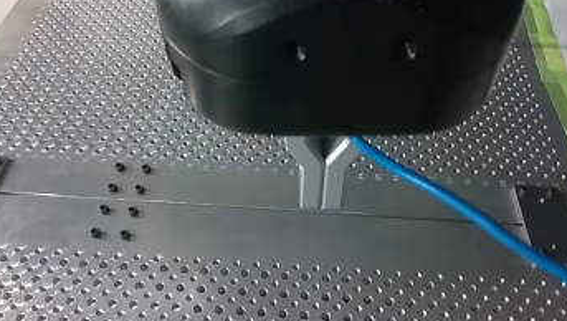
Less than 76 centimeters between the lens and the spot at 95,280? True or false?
True.

